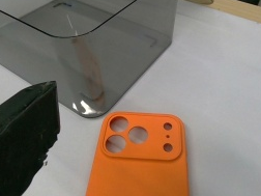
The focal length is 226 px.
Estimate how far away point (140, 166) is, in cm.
17.4
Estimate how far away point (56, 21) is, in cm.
33.5
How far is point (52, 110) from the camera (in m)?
0.08
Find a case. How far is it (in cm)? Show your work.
Pixel: (142, 154)
Edges: (95, 154), (185, 154)
Size in the image = 185 - 95 = 90 px
Physical size ~ 7.2 cm
Depth = focal length * physical size / size in the image = 226 * 7.2 / 90 = 18.1 cm
